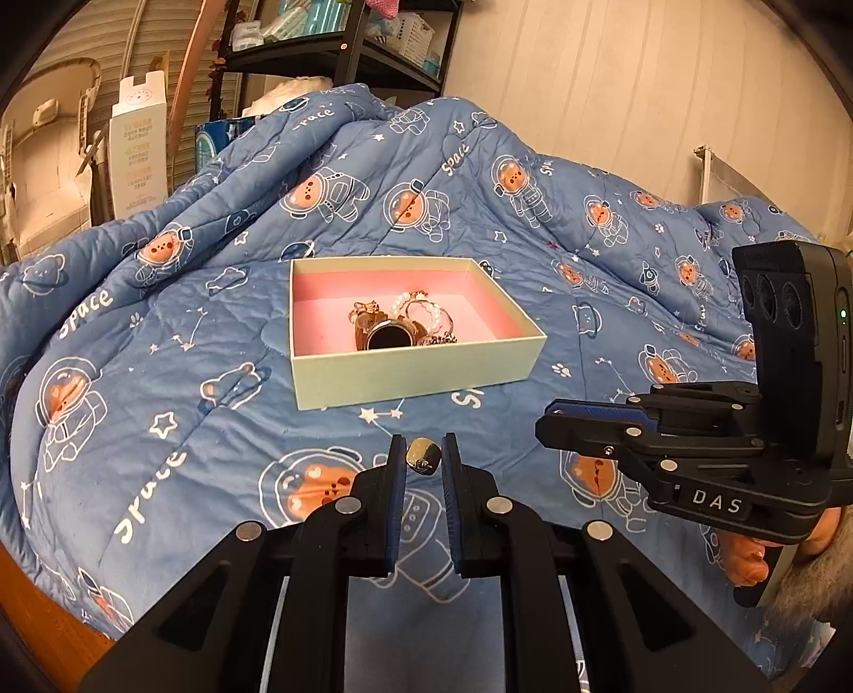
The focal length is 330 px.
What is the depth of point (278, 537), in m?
0.068
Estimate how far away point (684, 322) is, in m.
0.511
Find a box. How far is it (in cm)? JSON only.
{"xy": [416, 381], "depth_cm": 23.9}
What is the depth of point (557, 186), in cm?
51.0
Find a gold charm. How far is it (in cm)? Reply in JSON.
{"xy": [424, 456], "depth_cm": 12.1}
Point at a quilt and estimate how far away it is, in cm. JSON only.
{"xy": [160, 384], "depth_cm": 19.0}
